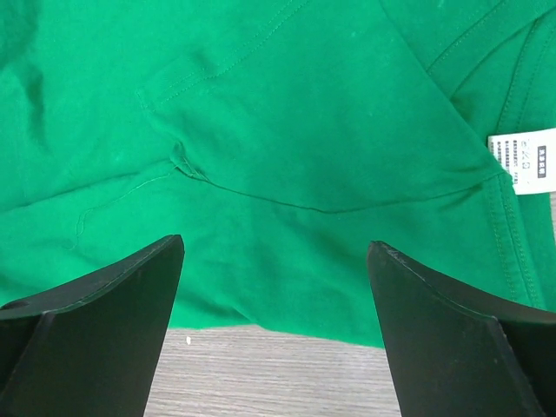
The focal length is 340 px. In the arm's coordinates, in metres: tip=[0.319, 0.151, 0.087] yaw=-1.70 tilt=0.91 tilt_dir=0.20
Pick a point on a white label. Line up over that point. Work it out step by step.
White label: at (526, 155)
Where the gripper would land: (318, 233)
Error right in the image ~ 0.109 m
Error up in the image ~ 0.044 m
Image right, in the arm's axes = (cos(yaw), sin(yaw)) = (cos(-1.70), sin(-1.70)) = (-0.129, -0.992)
Image up, in the arm's axes = (-sin(yaw), cos(yaw)) = (0.992, -0.129)
Move = error right * image right + error up * image up = 0.109 * (-0.129, -0.992) + 0.044 * (0.992, -0.129) = (0.030, -0.114) m
Goal = tip + move = (0.319, 0.151) + (0.030, -0.114) = (0.349, 0.037) m
Length of the move = sqrt(0.030**2 + (-0.114)**2) = 0.118 m
Lined up before the move (within 0.02 m)? 0.118 >= 0.02, so no
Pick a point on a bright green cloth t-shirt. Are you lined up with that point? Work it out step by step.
Bright green cloth t-shirt: at (284, 134)
Where the gripper would land: (318, 233)
Error right in the image ~ -0.023 m
Error up in the image ~ 0.063 m
Image right, in the arm's axes = (cos(yaw), sin(yaw)) = (cos(-1.70), sin(-1.70)) = (-0.129, -0.992)
Image up, in the arm's axes = (-sin(yaw), cos(yaw)) = (0.992, -0.129)
Move = error right * image right + error up * image up = -0.023 * (-0.129, -0.992) + 0.063 * (0.992, -0.129) = (0.065, 0.015) m
Goal = tip + move = (0.319, 0.151) + (0.065, 0.015) = (0.384, 0.166) m
Length of the move = sqrt(0.065**2 + 0.015**2) = 0.067 m
Lined up (within 0.02 m)? 0.067 >= 0.02, so no
